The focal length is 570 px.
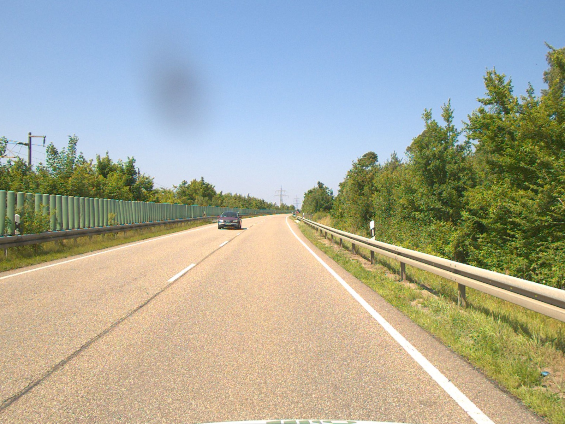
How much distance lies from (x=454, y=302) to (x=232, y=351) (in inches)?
186

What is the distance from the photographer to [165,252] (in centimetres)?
2008

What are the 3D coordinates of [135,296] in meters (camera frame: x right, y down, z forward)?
(-2.57, 1.41, 9.94)

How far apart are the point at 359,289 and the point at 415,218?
48.7 ft

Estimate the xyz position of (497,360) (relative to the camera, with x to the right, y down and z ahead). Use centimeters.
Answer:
(221, 146, 586)

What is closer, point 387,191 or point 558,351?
point 558,351

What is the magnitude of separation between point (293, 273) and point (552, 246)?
5.89 metres

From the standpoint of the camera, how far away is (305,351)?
6258 millimetres

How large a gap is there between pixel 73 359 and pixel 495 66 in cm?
1377

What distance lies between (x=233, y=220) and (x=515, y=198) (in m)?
34.3

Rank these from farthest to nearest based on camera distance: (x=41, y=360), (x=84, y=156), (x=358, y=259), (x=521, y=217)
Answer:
(x=84, y=156) > (x=358, y=259) > (x=521, y=217) > (x=41, y=360)

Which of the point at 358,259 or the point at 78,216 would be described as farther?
the point at 78,216

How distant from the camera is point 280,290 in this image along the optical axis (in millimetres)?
10848

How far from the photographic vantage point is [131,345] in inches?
254

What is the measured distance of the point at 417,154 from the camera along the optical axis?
21768 mm

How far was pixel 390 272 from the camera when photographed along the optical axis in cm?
1460

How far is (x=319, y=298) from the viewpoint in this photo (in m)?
10.1

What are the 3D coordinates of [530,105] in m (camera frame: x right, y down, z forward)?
(5.81, -2.37, 13.39)

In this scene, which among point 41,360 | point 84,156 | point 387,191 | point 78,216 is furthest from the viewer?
point 84,156

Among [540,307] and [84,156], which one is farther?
[84,156]

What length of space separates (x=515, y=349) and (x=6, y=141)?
22.4 metres

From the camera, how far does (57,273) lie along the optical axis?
13.5 metres

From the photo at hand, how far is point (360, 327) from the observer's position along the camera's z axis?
7585 mm
